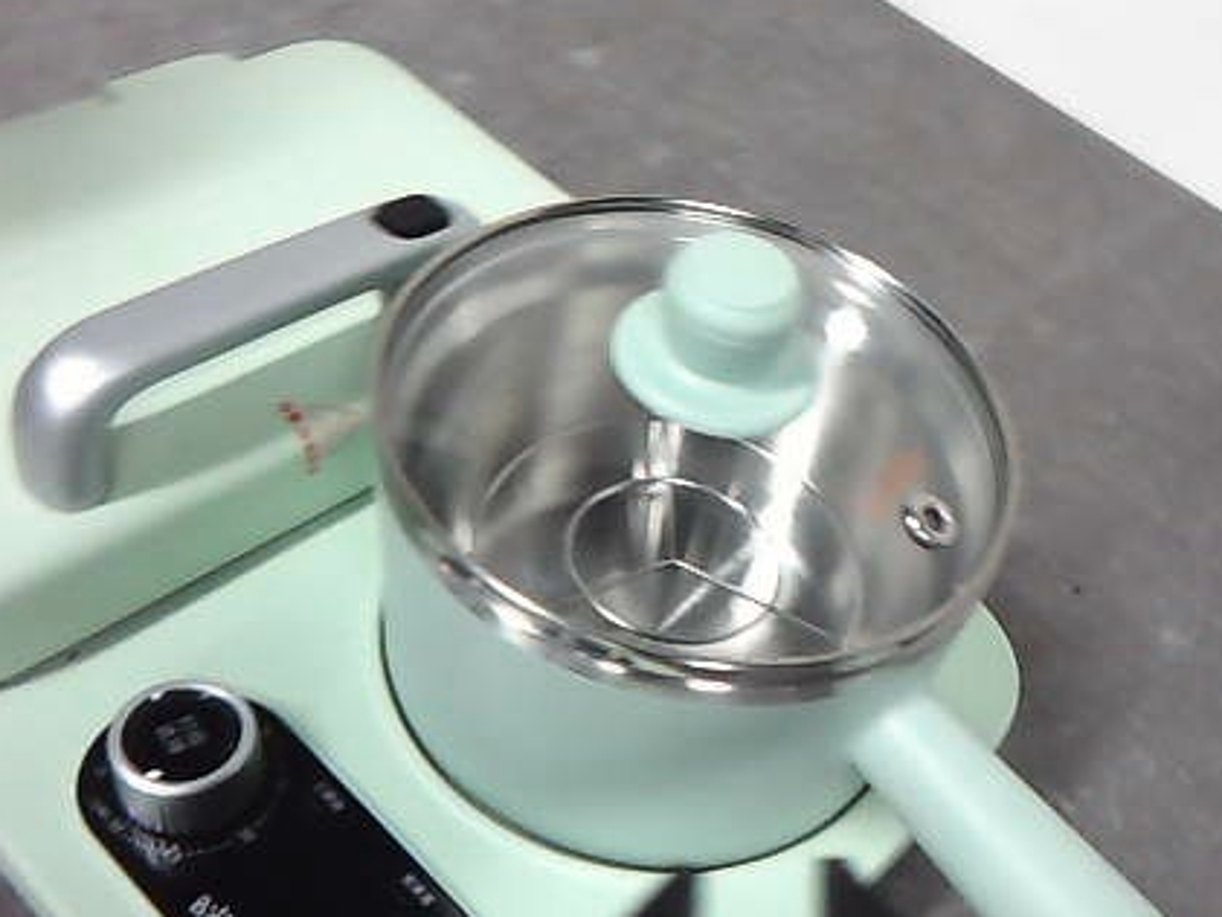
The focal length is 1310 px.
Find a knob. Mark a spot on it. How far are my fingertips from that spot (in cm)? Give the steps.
Where the fingertips would meet: at (764, 907), depth ≈ 12.3 cm
Knob: at (187, 758), depth ≈ 31.0 cm
Forward = object depth - fingertip depth = 31.0 - 12.3 = 18.7 cm
Right of the fingertips ≈ -13.5 cm
Down from the fingertips ≈ 0.9 cm
Total distance = sqrt(forward^2 + right^2 + down^2) = sqrt(18.7^2 + (-13.5)^2 + 0.9^2) = 23.1 cm
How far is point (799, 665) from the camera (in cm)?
28.0
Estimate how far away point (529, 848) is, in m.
0.336
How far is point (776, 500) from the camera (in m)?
0.326
